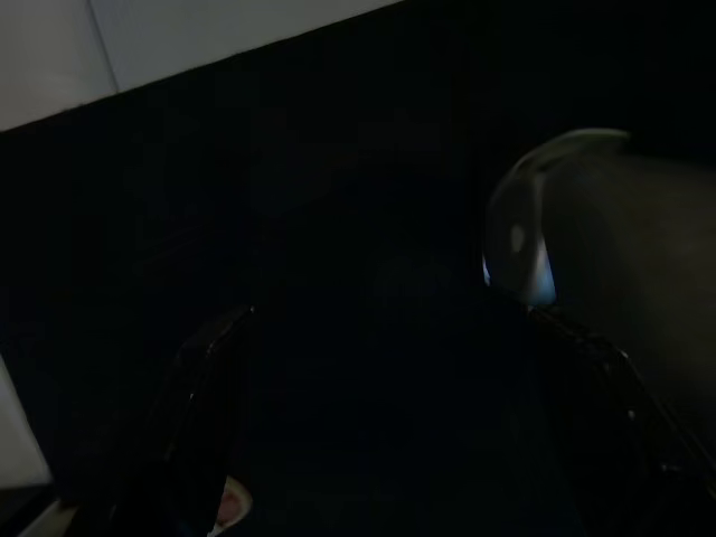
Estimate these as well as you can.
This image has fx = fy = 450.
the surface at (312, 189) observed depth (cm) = 50.8
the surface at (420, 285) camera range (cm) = 52.9
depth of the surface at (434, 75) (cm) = 48.3
